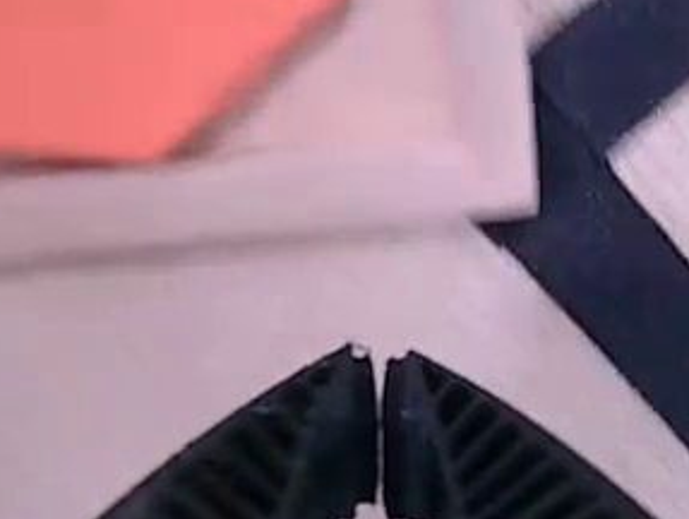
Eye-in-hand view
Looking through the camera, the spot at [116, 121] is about 0.14 m away.
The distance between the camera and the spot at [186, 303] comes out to 0.16 m.
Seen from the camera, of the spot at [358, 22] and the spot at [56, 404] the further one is the spot at [56, 404].
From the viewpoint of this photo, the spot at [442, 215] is 0.15 m away.
